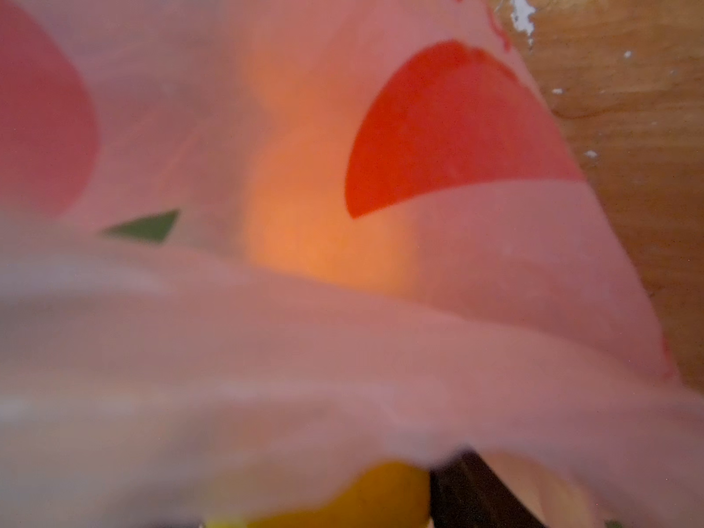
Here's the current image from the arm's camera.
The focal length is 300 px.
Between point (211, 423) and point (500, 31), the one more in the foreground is point (211, 423).
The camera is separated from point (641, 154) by 12.8 centimetres.
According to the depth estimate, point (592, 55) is 12.8 centimetres from the camera.
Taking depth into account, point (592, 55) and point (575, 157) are 3.8 centimetres apart.
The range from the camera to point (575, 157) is 13.1 centimetres.
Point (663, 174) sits 12.7 centimetres from the camera.
